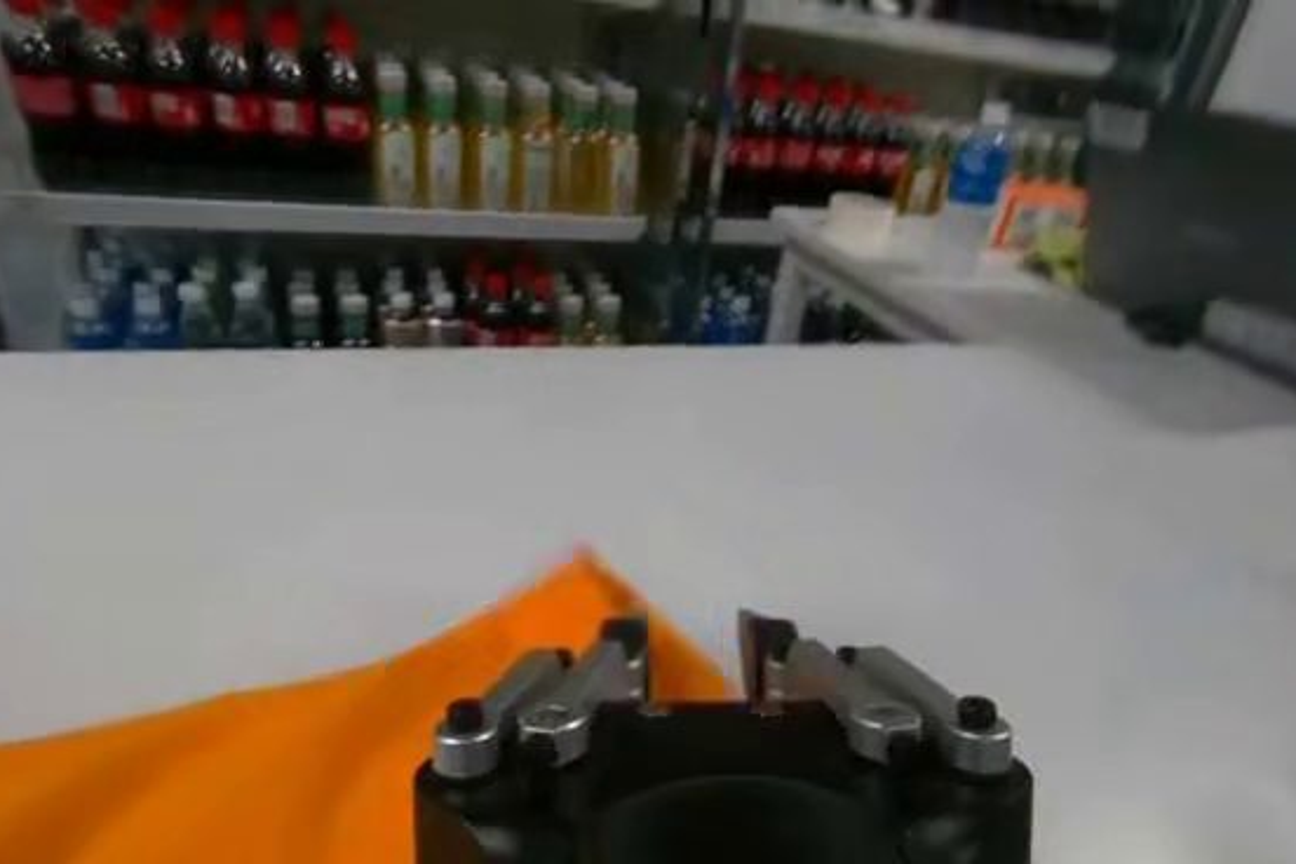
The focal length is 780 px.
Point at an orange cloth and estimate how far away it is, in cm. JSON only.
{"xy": [264, 775], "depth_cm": 25.1}
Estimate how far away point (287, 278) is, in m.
1.294
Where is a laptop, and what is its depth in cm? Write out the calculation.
Location: (1245, 207)
Opposite edges: (1234, 355), (1256, 122)
Size in the image = sqrt((1256 - 1234)**2 + (355 - 122)**2) = 234 px
Actual size ~ 23.7 cm
Depth = focal length * actual size / size in the image = 780 * 23.7 / 234 = 79.0 cm
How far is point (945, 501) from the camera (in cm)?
48.0
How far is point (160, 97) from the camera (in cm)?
101.0
